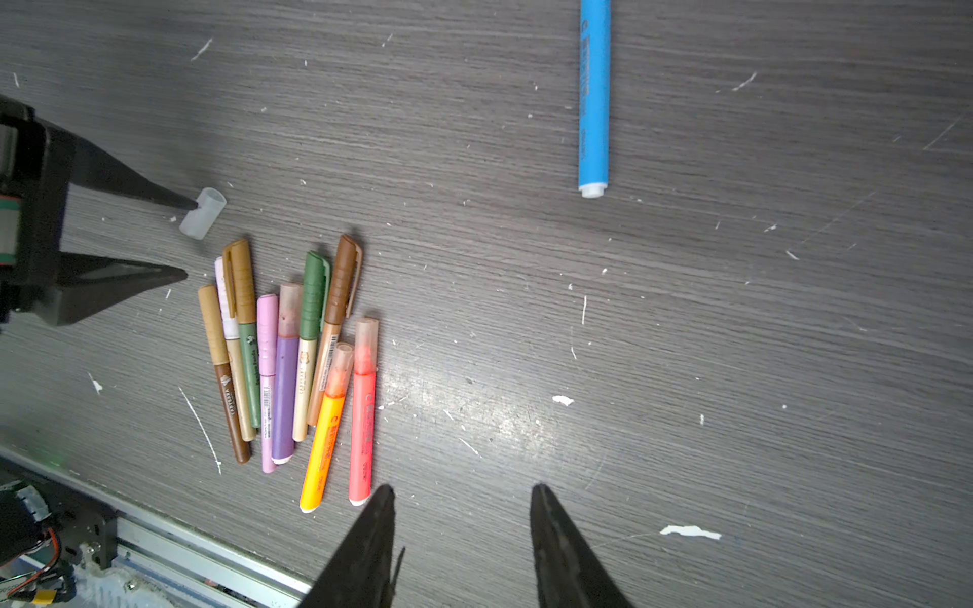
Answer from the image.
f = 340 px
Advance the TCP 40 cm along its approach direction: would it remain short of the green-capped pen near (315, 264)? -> No.
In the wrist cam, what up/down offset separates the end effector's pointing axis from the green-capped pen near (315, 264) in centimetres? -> Up by 0.6 cm.
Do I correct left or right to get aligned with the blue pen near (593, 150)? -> Right.
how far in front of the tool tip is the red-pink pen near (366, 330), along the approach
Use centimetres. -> 14.1 cm.
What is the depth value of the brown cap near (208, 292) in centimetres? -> 26.3 cm.
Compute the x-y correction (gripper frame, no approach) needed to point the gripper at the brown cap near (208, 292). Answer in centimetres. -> Left by 20.5 cm and down by 2.1 cm.
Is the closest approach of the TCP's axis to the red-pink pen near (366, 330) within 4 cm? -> No.
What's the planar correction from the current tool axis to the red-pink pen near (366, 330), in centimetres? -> Left by 7.4 cm and down by 3.2 cm.
